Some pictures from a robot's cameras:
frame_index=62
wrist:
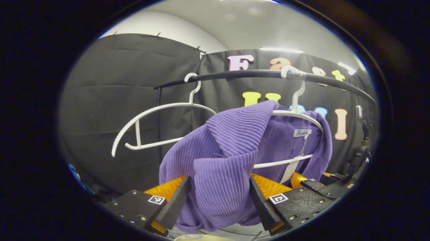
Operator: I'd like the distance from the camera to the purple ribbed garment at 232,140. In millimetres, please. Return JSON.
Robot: {"result_mm": 95}
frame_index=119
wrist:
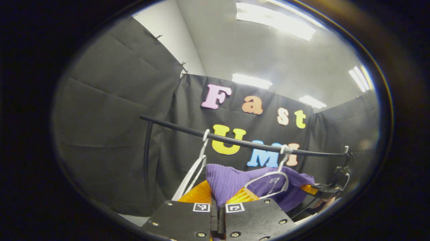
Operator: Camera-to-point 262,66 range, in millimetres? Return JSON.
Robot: {"result_mm": 2605}
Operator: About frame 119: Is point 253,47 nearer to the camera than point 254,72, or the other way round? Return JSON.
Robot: {"result": "point 253,47"}
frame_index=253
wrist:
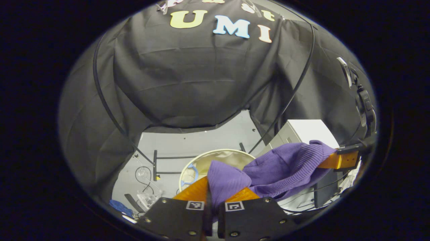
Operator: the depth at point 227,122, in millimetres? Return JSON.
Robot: {"result_mm": 1359}
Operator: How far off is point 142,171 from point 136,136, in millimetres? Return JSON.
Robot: {"result_mm": 477}
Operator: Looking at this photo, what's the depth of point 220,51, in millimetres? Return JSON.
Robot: {"result_mm": 714}
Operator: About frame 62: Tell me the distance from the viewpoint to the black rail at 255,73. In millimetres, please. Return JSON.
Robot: {"result_mm": 180}
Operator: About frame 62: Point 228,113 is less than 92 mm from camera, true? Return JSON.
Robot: {"result": false}
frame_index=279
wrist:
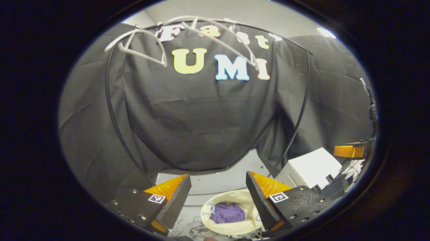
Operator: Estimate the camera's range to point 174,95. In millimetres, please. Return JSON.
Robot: {"result_mm": 865}
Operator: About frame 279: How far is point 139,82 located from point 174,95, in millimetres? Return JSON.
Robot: {"result_mm": 374}
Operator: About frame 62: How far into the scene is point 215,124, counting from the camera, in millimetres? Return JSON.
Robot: {"result_mm": 114}
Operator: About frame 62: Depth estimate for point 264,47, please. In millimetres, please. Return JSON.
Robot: {"result_mm": 2463}
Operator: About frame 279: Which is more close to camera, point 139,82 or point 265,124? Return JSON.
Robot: {"result": "point 139,82"}
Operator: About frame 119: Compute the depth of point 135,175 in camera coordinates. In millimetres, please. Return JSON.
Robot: {"result_mm": 657}
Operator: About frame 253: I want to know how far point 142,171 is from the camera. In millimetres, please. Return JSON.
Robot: {"result_mm": 820}
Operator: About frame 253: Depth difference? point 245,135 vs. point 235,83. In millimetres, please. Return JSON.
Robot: {"result_mm": 281}
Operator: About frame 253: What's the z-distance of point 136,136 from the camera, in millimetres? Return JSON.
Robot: {"result_mm": 1007}
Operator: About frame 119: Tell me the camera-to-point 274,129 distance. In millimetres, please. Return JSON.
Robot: {"result_mm": 1145}
